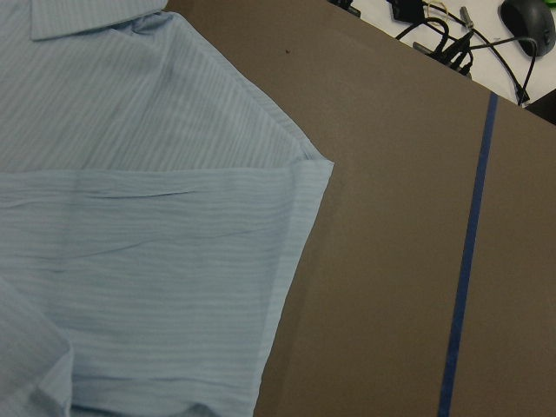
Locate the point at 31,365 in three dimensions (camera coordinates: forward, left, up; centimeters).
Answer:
(22.8, 14.1, -9.0)

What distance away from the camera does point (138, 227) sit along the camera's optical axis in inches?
10.78

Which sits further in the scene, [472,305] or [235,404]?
[472,305]

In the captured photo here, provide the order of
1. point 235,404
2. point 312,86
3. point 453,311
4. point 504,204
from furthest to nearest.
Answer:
point 504,204 → point 312,86 → point 453,311 → point 235,404

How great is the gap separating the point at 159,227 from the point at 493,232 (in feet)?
0.960

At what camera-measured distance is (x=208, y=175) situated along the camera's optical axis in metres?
0.300

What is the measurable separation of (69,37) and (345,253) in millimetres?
265

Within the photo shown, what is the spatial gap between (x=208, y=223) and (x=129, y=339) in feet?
0.298

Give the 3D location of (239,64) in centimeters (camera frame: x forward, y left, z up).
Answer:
(33.8, 3.3, 12.0)

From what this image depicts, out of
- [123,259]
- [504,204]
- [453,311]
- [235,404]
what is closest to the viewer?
[235,404]

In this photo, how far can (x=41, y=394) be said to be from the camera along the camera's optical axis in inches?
8.86

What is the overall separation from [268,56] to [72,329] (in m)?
0.258

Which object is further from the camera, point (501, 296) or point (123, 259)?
point (501, 296)

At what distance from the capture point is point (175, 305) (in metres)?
0.265

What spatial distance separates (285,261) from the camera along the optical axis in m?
0.282

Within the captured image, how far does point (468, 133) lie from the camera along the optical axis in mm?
394

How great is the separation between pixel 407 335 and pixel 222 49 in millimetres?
275

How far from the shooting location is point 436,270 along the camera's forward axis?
1.100ft

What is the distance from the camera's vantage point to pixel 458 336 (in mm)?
323

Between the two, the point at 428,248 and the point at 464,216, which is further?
the point at 464,216

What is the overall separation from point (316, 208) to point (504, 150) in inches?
8.95

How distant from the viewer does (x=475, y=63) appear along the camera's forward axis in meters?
0.582

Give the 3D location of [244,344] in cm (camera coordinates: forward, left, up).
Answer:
(26.6, 2.3, -9.1)
